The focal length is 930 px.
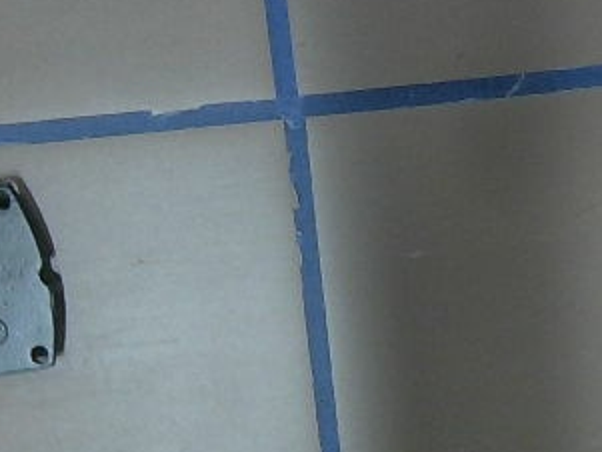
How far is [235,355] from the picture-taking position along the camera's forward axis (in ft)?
1.48

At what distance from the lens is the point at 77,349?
455 millimetres

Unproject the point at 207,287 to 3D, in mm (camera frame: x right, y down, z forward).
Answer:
(-44, 29, 446)

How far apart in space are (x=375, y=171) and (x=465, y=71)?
2.41 inches

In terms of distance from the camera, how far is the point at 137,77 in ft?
1.41

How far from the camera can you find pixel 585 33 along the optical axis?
1.366ft

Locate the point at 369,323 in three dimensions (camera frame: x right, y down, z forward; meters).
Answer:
(0.033, 0.047, 0.446)

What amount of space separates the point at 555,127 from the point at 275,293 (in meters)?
0.15

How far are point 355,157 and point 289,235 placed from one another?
4.8 cm

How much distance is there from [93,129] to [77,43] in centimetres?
3.8

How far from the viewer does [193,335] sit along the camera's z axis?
1.479 feet

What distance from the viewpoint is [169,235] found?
443mm

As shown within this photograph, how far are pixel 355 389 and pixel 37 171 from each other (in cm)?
18.0

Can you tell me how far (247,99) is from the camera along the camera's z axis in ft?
1.41

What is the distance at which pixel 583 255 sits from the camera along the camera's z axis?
43.5 cm

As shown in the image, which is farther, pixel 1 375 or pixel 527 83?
pixel 1 375

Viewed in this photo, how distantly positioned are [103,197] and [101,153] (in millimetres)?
20

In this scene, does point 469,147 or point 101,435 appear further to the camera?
point 101,435

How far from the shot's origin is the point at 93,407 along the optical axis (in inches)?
18.10

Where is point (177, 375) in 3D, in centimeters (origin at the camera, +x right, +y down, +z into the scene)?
(-6.0, 7.3, 45.5)
